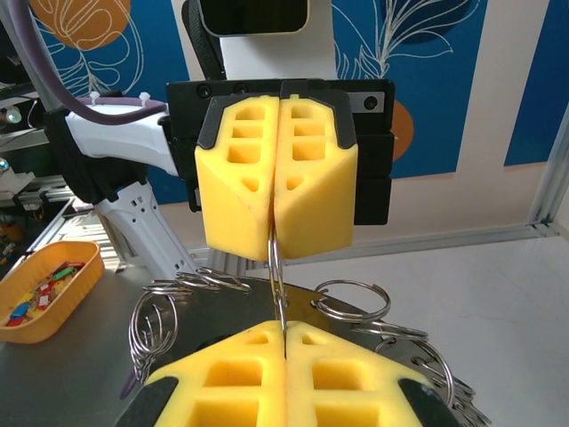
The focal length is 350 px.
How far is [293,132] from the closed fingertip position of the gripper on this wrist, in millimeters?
62

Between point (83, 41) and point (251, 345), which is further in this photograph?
point (83, 41)

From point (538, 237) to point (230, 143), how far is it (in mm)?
903

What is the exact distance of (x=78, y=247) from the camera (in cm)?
81.5

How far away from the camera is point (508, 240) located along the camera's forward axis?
780 mm

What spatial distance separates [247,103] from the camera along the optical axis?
12.5 centimetres

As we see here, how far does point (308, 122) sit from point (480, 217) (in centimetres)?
88.6

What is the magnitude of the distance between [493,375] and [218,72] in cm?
58.4

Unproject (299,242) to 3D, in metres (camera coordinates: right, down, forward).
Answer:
(0.004, 0.008, 0.094)

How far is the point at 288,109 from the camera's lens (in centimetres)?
12.2

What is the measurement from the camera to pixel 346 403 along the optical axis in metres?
0.06

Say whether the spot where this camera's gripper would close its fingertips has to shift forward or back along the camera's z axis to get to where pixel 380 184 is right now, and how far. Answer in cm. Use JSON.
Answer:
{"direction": "forward", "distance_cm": 6.9}

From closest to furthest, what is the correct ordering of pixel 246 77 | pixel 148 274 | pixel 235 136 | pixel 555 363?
pixel 235 136 → pixel 246 77 → pixel 555 363 → pixel 148 274

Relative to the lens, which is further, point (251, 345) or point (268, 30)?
point (268, 30)

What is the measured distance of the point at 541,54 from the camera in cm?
64.6

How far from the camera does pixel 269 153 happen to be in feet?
0.34

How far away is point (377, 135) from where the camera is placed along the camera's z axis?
0.16 metres

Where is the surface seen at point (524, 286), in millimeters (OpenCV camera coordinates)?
(462, 139, 663)

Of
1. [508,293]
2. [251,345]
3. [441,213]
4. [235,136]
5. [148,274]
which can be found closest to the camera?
[251,345]

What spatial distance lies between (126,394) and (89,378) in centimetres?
8.6

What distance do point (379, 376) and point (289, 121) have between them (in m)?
0.08

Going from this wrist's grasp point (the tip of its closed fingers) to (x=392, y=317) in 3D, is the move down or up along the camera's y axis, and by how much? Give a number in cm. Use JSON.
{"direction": "down", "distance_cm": 15.5}

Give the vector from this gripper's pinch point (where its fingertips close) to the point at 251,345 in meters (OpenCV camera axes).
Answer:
(-0.008, -0.005, -0.018)

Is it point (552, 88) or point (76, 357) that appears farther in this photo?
point (552, 88)

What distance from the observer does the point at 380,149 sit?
0.16 meters

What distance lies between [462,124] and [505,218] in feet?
0.99

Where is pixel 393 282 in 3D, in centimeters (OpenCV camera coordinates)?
(22.3, 13.9, 70.4)
